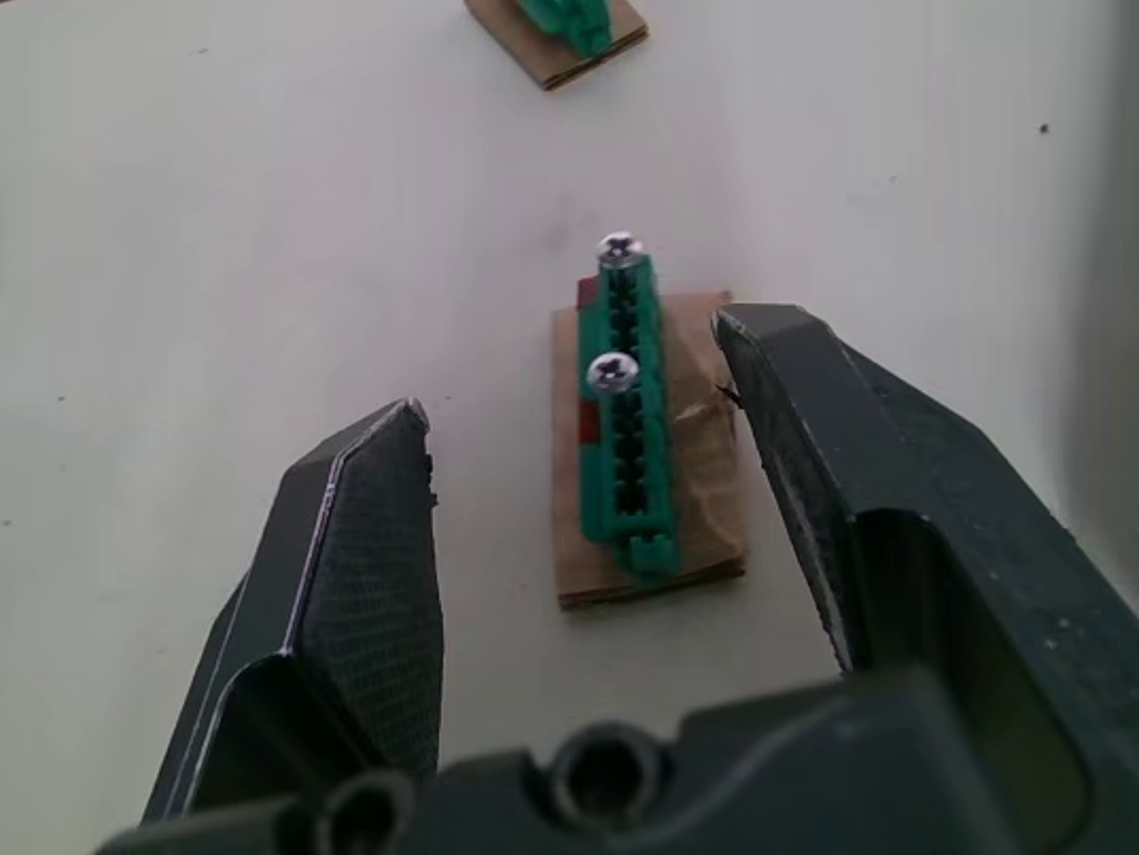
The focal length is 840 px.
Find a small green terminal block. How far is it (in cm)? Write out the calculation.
Pixel: (622, 389)
Opposite edges: (607, 237), (633, 574)
Size in the image = sqrt((633 - 607)^2 + (574 - 237)^2) = 338 px
True size ≈ 4.4 cm
Depth = focal length * true size / size in the image = 840 * 4.4 / 338 = 10.9 cm
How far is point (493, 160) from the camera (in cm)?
15.0
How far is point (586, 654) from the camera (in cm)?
10.0
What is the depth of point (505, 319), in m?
0.13
